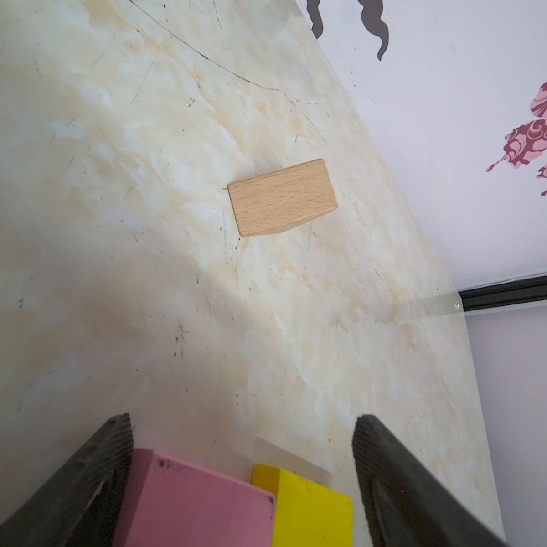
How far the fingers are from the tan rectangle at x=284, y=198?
11 cm
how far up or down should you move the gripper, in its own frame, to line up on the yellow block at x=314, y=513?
down: 6 cm
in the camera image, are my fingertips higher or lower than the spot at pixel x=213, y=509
higher
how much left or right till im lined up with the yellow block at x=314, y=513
right: 3 cm
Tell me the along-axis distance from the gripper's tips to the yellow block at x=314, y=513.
1 cm
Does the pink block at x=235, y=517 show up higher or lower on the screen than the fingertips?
lower
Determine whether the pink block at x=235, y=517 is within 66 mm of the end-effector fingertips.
yep
